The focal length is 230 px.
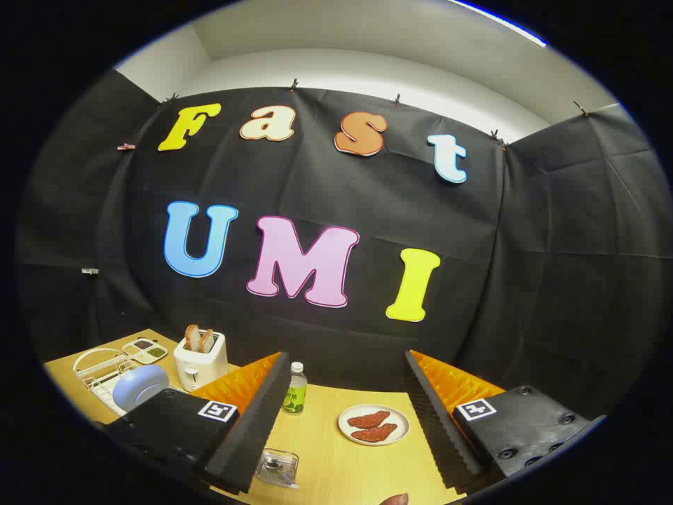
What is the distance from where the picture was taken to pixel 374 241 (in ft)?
2.464

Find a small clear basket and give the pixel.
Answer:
(279,468)

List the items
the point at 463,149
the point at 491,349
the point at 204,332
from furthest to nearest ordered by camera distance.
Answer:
the point at 463,149, the point at 491,349, the point at 204,332

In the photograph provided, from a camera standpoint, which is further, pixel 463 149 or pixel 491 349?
pixel 463 149

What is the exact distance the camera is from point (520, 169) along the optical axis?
0.697 meters

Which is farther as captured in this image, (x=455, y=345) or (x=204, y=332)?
(x=455, y=345)

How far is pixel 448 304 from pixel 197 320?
94.4 centimetres

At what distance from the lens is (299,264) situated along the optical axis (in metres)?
0.734

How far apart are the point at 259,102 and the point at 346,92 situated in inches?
14.59

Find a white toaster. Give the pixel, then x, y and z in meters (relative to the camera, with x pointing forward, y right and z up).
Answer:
(199,361), at (0.427, -0.341, -0.297)

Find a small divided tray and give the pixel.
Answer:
(144, 348)

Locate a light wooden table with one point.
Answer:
(330, 455)

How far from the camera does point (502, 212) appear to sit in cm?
78.0

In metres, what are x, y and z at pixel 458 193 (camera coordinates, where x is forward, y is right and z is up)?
(0.772, 0.463, 0.268)

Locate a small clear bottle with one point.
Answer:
(295, 388)

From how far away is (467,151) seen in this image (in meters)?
0.776

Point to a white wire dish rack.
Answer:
(99,371)

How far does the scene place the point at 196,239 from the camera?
71.8 centimetres

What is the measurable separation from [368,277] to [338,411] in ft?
1.626

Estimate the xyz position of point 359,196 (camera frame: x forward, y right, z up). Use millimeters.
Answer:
(751, 75, 219)

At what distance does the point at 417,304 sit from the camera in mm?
756

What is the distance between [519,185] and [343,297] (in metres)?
0.899

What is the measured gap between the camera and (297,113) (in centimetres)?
73.6
